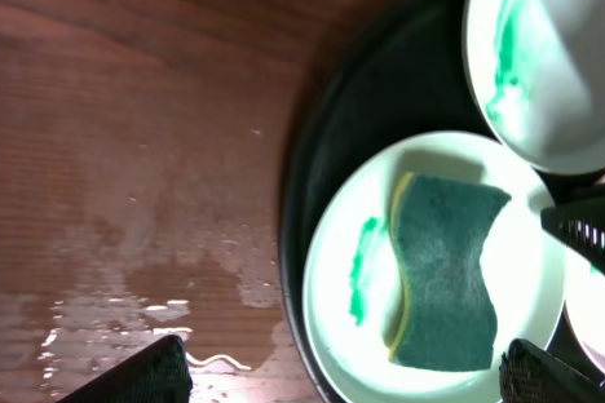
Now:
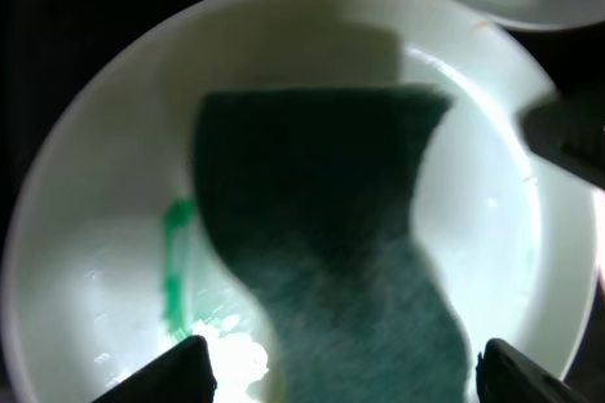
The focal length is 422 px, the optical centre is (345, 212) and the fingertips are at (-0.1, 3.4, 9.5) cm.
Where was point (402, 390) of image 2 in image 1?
[468, 330]
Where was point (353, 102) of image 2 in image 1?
[471, 191]
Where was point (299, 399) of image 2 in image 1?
[418, 326]
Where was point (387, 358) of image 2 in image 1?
[466, 311]
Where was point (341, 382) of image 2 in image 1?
[443, 318]
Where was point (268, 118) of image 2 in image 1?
[437, 189]
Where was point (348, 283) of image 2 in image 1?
[458, 268]
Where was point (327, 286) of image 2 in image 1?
[448, 267]
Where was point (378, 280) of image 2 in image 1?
[468, 272]
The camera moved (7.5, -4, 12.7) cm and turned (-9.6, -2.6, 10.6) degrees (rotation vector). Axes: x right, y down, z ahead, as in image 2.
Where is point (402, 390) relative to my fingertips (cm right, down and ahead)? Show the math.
Same point in image 1: (468, 330)
Lens distortion: small
Corrected for the turn = (468, 330) rotated by (9.6, 2.6, -10.6) degrees = (498, 232)
Disparity in y = 232 − 390 = -158 px
Pixels from centre = 232 − 212 = 20 px
Depth = (focal length × move down − pixels from centre × move ahead) ÷ disparity = (422 × (-4) − 20 × 12.7) ÷ (-158) = (-1688 − 254) ÷ (-158) = -1942 ÷ (-158) = 12.3 cm
Right of the camera = (x − centre x) × depth ÷ focal length = (402 − 345) × 12.3 ÷ 422 = 1.7 cm
Down from the camera = (y − centre y) × depth ÷ focal length = (390 − 212) × 12.3 ÷ 422 = 5.2 cm
Offset = (right, down, depth) − fingertips = (1.7, 5.2, 12.3) − (-0.1, 3.4, 9.5) = (1.8, 1.8, 2.8) cm
Between the fingers? no
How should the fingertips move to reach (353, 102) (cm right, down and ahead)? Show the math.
Same point in image 1: (471, 191)
Lens distortion: small
Corrected for the turn = (471, 191) rotated by (9.6, 2.6, -10.6) degrees = (483, 92)
Disparity in x = 483 − 353 = 130 px
Pixels from centre = 483 − 345 = 138 px
Depth = (focal length × move right − pixels from centre × move ahead) ÷ disparity = (422 × 7.5 − 138 × 12.7) ÷ 130 = (3165 − 1752.6) ÷ 130 = 1412.4 ÷ 130 = 10.9 cm
Right of the camera = (x − centre x) × depth ÷ focal length = (353 − 345) × 10.9 ÷ 422 = 0.2 cm
Down from the camera = (y − centre y) × depth ÷ focal length = (102 − 212) × 10.9 ÷ 422 = -2.8 cm
Offset = (right, down, depth) − fingertips = (0.2, -2.8, 10.9) − (-0.1, 3.4, 9.5) = (0.3, -6.2, 1.4) cm
Between the fingers? no
